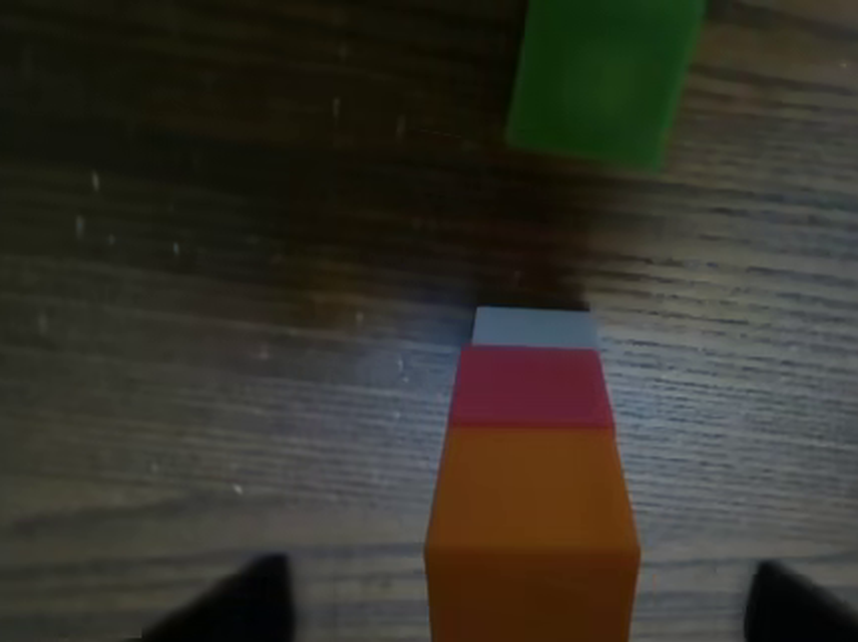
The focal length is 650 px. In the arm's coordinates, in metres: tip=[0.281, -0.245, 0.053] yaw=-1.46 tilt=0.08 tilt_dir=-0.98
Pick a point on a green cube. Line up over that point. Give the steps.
Green cube: at (607, 80)
Where the gripper would land: (512, 599)
Gap right in the picture ≈ 0.016 m
Gap up in the picture ≈ 0.070 m
Picture right, in the arm's axes = (cos(yaw), sin(yaw)) = (cos(-1.46), sin(-1.46)) = (0.111, -0.994)
Picture up, in the arm's axes = (-sin(yaw), cos(yaw)) = (0.994, 0.111)
Move = gap right × picture right + gap up × picture up = 0.016 × (0.111, -0.994) + 0.070 × (0.994, 0.111) = (0.071, -0.008) m
New position = tip + move = (0.281, -0.245) + (0.071, -0.008) = (0.352, -0.253) m
Length of the move = √(0.071² + (-0.008)²) = 0.071 m
Lined up to begin with (within 0.02 m)? 0.071 ≥ 0.02, so no
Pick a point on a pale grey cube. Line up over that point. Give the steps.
Pale grey cube: at (535, 327)
Where the gripper would land: (512, 599)
Gap right in the picture ≈ 0.005 m
Gap up in the picture ≈ 0.022 m
Picture right, in the arm's axes = (cos(yaw), sin(yaw)) = (cos(-1.46), sin(-1.46)) = (0.111, -0.994)
Picture up, in the arm's axes = (-sin(yaw), cos(yaw)) = (0.994, 0.111)
Move = gap right × picture right + gap up × picture up = 0.005 × (0.111, -0.994) + 0.022 × (0.994, 0.111) = (0.022, -0.003) m
New position = tip + move = (0.281, -0.245) + (0.022, -0.003) = (0.303, -0.248) m
Length of the move = √(0.022² + (-0.003)²) = 0.022 m
Lined up to begin with (within 0.02 m)? 0.022 ≥ 0.02, so no
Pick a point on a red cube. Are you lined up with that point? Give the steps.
Red cube: at (529, 389)
Where the gripper would land: (512, 599)
Gap right in the picture ≈ 0.004 m
Gap up in the picture ≈ 0.023 m
Picture right, in the arm's axes = (cos(yaw), sin(yaw)) = (cos(-1.46), sin(-1.46)) = (0.111, -0.994)
Picture up, in the arm's axes = (-sin(yaw), cos(yaw)) = (0.994, 0.111)
Move = gap right × picture right + gap up × picture up = 0.004 × (0.111, -0.994) + 0.023 × (0.994, 0.111) = (0.023, -0.001) m
New position = tip + move = (0.281, -0.245) + (0.023, -0.001) = (0.304, -0.246) m
Length of the move = √(0.023² + (-0.001)²) = 0.023 m
Lined up (within 0.02 m)? 0.023 ≥ 0.02, so no
